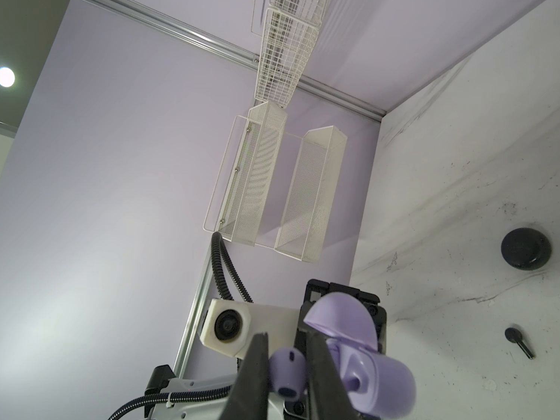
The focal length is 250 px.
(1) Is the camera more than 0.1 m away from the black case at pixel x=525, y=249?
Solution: yes
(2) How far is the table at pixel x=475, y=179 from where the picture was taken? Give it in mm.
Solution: approximately 410 mm
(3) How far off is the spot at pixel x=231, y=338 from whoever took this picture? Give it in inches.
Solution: approximately 7.6 in
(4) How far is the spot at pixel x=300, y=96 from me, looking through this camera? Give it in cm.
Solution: approximately 79.0 cm
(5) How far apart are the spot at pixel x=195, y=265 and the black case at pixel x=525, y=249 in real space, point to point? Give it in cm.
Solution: approximately 66.4 cm
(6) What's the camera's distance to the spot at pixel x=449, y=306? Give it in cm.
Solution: approximately 40.0 cm
